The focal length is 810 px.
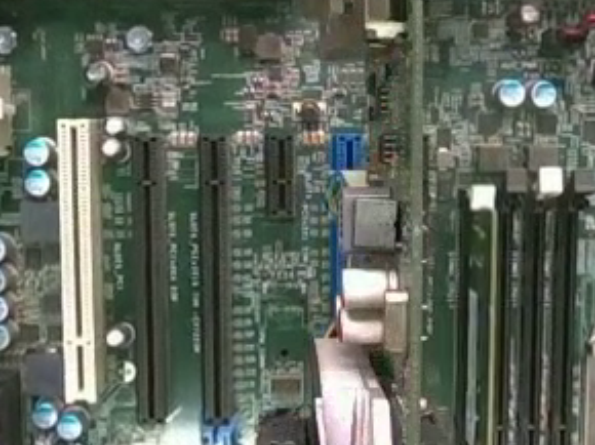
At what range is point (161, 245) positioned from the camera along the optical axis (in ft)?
0.829

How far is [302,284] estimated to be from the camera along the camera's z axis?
25.7 cm

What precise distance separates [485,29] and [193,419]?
6.06 inches

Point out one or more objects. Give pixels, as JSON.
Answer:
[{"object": "card", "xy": [366, 382]}]

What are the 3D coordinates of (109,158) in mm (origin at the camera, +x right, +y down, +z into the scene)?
(-58, -20, 250)

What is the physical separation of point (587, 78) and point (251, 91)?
0.106 m

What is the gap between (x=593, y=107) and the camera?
0.829 feet

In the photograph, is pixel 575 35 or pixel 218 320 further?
pixel 218 320

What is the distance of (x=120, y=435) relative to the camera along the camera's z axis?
0.853 ft

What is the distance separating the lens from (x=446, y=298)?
258 millimetres

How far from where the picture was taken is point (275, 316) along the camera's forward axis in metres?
0.258

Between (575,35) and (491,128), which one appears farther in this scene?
(491,128)

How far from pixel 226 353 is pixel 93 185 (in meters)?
0.067

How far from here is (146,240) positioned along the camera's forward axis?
0.251 metres

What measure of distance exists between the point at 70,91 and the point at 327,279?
10.0cm

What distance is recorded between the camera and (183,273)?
0.256 meters

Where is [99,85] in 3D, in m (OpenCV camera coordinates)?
(-0.061, -0.043, 0.249)
